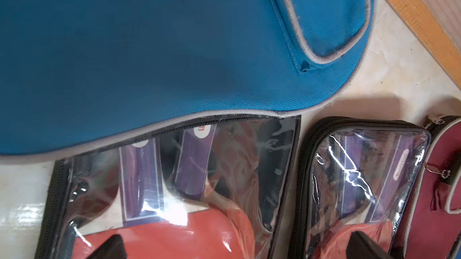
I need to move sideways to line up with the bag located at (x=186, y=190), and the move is 3.4 cm to the left.
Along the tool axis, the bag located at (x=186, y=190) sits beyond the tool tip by 6.1 cm.
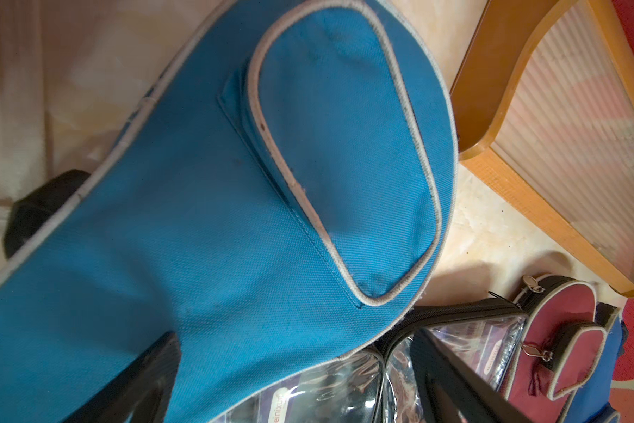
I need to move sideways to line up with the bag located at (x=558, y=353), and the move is 27.7 cm to the right.
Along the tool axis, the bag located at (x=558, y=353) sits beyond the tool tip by 9.3 cm.
